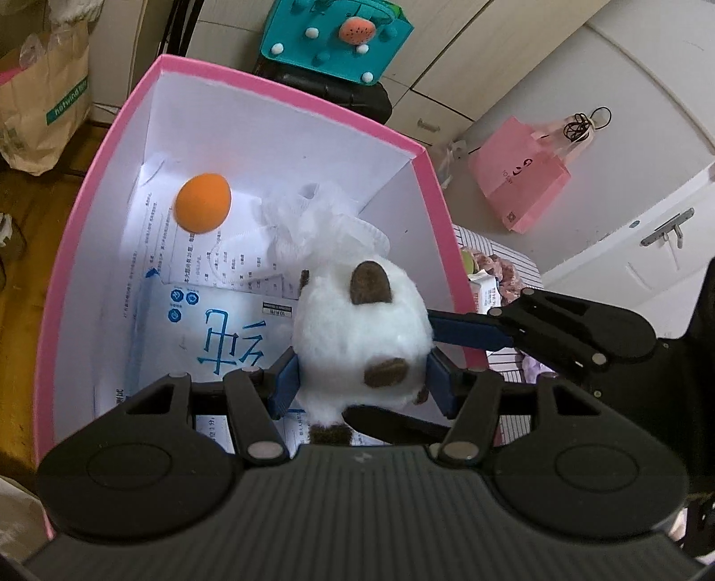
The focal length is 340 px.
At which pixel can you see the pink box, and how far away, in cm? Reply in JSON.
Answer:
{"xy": [286, 90], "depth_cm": 17.7}

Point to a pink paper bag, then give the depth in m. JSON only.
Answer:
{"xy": [523, 179], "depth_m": 0.870}

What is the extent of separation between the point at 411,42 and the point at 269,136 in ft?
2.700

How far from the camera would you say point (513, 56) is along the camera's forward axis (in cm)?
82.9

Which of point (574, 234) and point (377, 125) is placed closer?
point (377, 125)

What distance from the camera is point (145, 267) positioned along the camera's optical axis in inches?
7.33

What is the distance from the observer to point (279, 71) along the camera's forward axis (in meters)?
0.598

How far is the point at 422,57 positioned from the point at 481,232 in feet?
1.986

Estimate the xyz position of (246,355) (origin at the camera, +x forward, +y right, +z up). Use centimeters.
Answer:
(18.7, -6.8, -4.7)

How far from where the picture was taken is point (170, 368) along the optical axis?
0.159 meters

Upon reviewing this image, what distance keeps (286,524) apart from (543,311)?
15.9 cm

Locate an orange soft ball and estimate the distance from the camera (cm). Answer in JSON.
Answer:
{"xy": [203, 204], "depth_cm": 20.0}

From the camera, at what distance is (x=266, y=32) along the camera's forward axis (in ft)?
1.693

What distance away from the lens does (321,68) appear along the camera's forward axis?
0.629 metres

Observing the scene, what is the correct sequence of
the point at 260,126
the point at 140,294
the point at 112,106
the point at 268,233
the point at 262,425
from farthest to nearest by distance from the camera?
the point at 112,106 → the point at 268,233 → the point at 260,126 → the point at 140,294 → the point at 262,425

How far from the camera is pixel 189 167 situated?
0.216 m

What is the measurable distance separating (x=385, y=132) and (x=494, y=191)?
0.852 metres

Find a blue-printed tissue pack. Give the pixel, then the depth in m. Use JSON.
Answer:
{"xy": [215, 331], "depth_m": 0.179}

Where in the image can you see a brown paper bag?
(40, 98)

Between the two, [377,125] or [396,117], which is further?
[396,117]

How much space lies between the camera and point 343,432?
13.6cm

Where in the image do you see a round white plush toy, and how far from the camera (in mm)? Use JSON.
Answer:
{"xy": [358, 331], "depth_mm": 127}

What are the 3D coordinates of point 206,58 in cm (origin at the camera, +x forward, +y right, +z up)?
(66.2, -39.9, 56.8)
